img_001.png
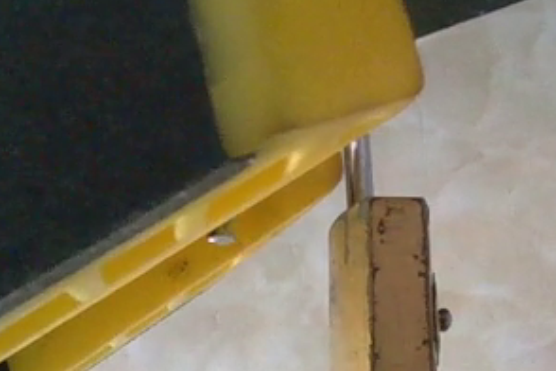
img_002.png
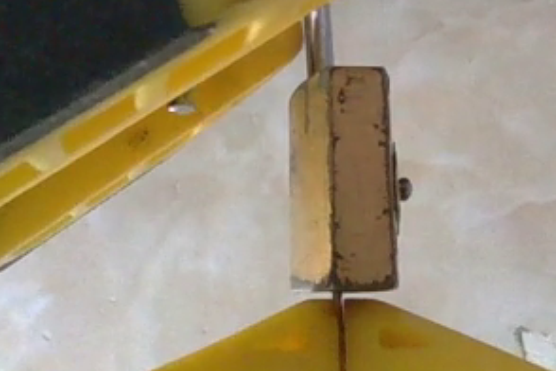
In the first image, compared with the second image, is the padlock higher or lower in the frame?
lower
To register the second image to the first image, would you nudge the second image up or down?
down
